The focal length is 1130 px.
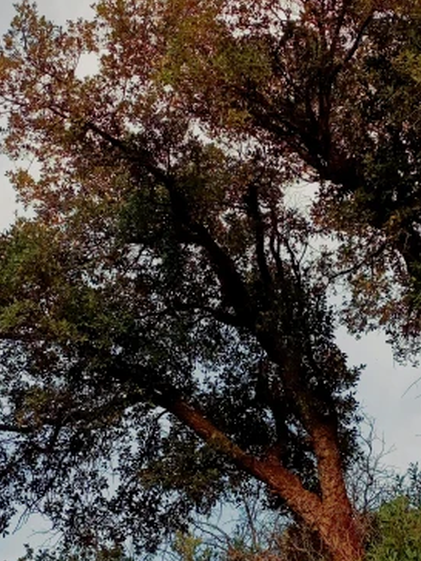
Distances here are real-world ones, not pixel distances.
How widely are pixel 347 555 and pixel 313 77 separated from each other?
755 centimetres

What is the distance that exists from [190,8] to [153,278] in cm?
464

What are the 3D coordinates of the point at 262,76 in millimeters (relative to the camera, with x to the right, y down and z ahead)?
(822, -3202, 17735)

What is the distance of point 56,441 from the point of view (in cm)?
1970

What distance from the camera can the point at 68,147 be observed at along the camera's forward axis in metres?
19.4

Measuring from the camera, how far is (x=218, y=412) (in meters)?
20.0

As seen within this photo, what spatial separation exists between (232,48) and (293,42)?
110 centimetres

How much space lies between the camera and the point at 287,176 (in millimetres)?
20711

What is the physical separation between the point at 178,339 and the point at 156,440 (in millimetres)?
2057

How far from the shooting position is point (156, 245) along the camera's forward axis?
19.5 metres

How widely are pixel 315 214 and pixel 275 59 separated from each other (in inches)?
133

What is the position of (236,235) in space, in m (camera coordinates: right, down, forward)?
(0.48, -0.83, 20.77)

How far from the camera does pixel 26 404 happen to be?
17981 mm

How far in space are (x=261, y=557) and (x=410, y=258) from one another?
218 inches

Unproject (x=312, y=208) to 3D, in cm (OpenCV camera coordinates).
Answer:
(185, -131, 2055)

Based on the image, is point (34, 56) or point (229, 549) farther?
point (34, 56)

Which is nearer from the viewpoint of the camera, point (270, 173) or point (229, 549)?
point (229, 549)

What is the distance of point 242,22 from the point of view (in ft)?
60.5

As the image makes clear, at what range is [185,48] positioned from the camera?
1780 cm

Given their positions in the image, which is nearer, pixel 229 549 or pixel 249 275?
pixel 229 549

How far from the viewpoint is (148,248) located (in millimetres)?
19795
